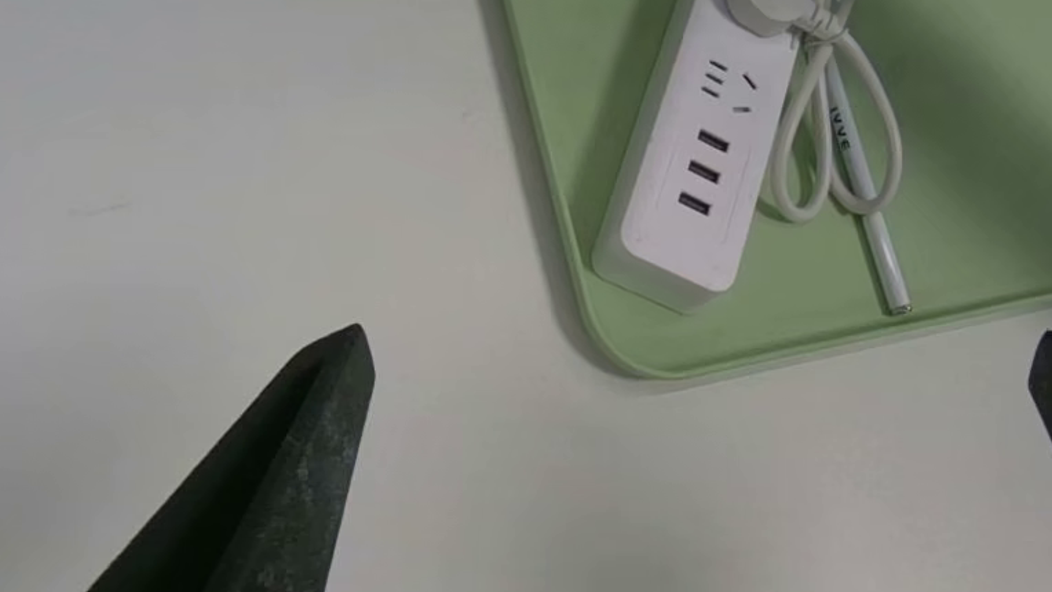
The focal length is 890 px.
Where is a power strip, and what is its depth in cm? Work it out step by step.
Position in the image: (672, 238)
Opposite edges: (654, 69), (781, 109)
Size in pixels = √((781 - 654)² + (109 - 69)²) = 133 px
Physical size ≈ 5.3 cm
Depth = focal length · physical size / size in pixels = 890 · 5.3 / 133 = 35.5 cm
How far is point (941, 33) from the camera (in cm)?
43.8
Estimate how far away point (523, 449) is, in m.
0.32
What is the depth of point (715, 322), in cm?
35.8
